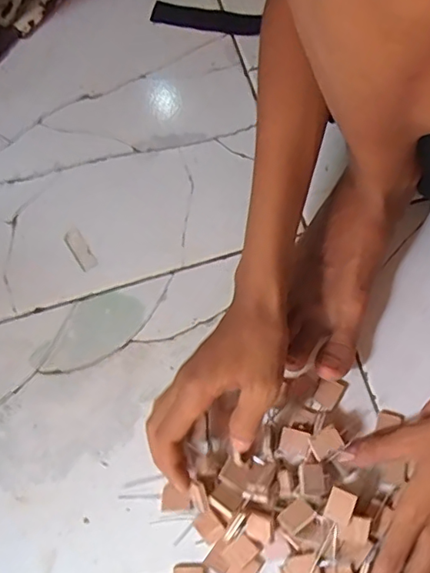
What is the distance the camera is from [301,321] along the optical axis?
477 millimetres

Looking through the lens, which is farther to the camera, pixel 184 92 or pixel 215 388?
pixel 184 92

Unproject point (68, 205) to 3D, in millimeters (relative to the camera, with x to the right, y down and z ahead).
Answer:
(-148, -82, 560)

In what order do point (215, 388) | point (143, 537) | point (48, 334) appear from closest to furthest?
point (215, 388) → point (143, 537) → point (48, 334)

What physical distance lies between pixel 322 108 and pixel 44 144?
318 millimetres

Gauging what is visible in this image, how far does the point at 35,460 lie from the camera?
0.48 m

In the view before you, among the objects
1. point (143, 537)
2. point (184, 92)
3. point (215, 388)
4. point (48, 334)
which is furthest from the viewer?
point (184, 92)

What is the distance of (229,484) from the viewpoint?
44.9 centimetres

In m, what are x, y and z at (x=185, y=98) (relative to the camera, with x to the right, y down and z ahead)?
(-0.032, -0.207, 0.593)

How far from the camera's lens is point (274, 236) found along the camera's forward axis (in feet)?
1.38

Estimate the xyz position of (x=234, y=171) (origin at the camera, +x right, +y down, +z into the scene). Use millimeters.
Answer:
(20, -120, 563)

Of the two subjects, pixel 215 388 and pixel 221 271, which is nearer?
pixel 215 388

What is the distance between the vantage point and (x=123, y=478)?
0.47 metres

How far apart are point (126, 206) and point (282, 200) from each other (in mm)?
195

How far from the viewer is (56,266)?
54.1 cm

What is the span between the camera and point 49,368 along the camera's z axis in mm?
505

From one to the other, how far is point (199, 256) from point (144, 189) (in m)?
0.09

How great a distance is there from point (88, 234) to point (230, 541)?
31.1cm

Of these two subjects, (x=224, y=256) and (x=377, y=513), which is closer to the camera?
(x=377, y=513)

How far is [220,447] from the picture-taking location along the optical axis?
46.6cm

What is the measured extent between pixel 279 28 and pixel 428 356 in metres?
0.31

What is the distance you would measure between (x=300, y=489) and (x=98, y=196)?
342 millimetres

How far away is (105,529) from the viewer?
455 millimetres
